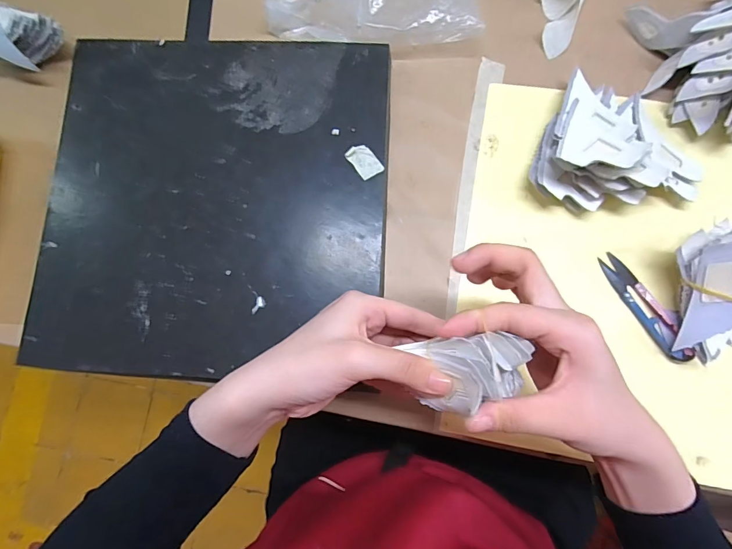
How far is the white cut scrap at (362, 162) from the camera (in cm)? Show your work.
Edge pixels: (352, 146), (375, 175)
True size ~ 3.2 cm
Size in pixels = sqrt((375 - 352)**2 + (175 - 146)**2) = 37 px
Focal length ~ 400 px
Distance from the camera = focal length * true size / size in pixels = 400 * 3.2 / 37 = 34.6 cm
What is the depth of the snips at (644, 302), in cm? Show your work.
Edge pixels: (606, 253), (689, 361)
True size ~ 11.1 cm
Size in pixels = sqrt((689 - 606)**2 + (361 - 253)**2) = 136 px
Distance from the camera = focal length * true size / size in pixels = 400 * 11.1 / 136 = 32.6 cm
